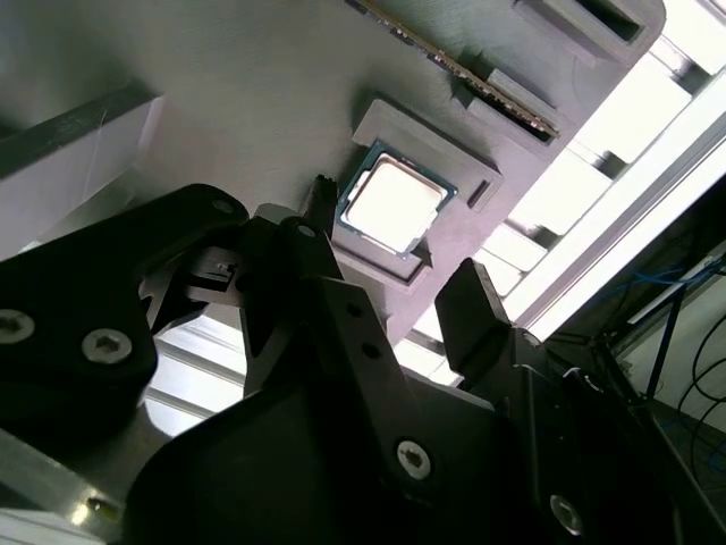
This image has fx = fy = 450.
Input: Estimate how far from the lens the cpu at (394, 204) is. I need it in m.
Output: ~0.18 m
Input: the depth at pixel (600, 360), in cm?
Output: ~117 cm
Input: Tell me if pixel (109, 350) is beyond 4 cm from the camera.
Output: yes
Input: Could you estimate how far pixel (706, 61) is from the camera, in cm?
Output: ~16 cm
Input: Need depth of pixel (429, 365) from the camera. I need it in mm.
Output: ~251 mm
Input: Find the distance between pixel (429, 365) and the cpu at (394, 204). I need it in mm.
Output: ~112 mm
